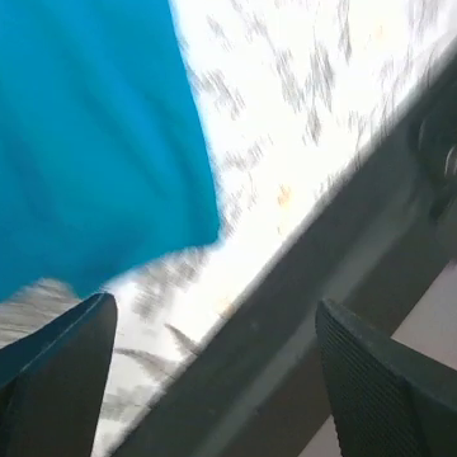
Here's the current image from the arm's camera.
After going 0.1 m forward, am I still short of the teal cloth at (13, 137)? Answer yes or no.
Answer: No
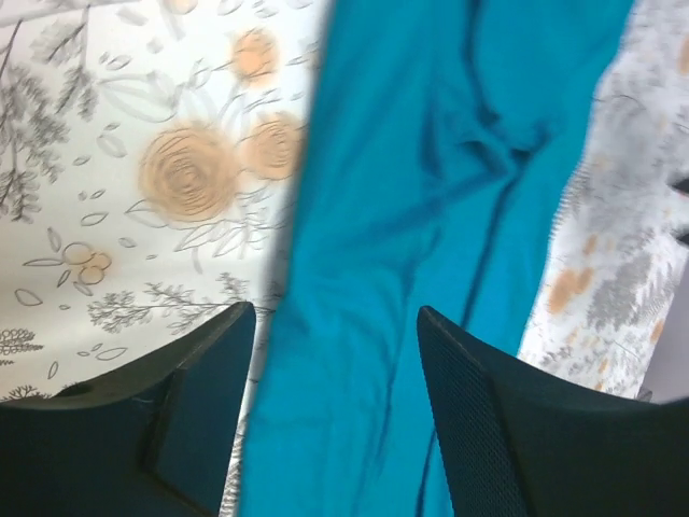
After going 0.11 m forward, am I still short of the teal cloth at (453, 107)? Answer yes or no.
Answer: Yes
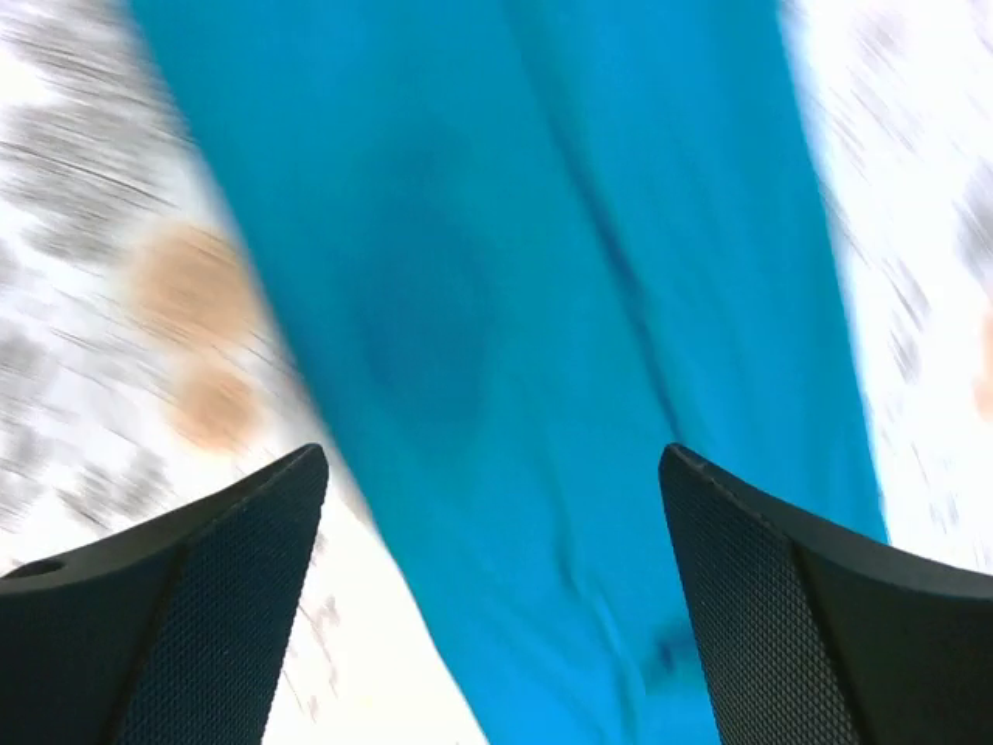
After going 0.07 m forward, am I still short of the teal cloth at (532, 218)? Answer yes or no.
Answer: Yes
